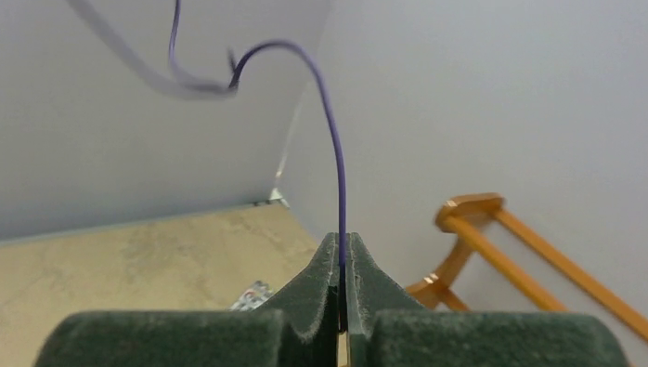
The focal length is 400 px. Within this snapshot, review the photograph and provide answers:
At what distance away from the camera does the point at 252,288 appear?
0.617 metres

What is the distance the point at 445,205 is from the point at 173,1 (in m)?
0.458

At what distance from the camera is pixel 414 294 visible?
18.66 inches

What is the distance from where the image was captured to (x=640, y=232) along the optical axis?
38.7cm

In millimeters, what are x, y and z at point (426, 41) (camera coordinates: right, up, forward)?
(145, 200, 568)

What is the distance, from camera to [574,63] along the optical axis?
424 mm

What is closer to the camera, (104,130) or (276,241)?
(104,130)

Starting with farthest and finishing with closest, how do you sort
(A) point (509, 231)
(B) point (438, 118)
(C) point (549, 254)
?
(B) point (438, 118), (A) point (509, 231), (C) point (549, 254)

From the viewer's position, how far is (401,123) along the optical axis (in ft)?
2.017

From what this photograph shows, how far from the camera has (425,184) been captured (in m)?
0.587

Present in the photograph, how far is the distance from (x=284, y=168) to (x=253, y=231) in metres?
0.172

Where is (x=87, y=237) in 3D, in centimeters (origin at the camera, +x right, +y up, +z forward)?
(-35.6, -8.2, 62.3)

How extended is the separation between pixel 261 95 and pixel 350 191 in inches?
9.36

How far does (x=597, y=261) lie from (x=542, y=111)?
177 mm

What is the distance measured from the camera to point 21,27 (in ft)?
1.615

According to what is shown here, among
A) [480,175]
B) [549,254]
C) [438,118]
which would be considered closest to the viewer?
[549,254]

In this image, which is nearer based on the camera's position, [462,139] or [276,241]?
[462,139]

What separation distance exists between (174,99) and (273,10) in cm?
21.3

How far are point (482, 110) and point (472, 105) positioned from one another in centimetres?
1.7

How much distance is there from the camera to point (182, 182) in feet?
2.455

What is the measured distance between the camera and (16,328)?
474 millimetres

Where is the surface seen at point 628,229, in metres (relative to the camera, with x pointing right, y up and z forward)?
(0.315, -0.047, 0.395)

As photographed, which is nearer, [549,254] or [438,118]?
[549,254]
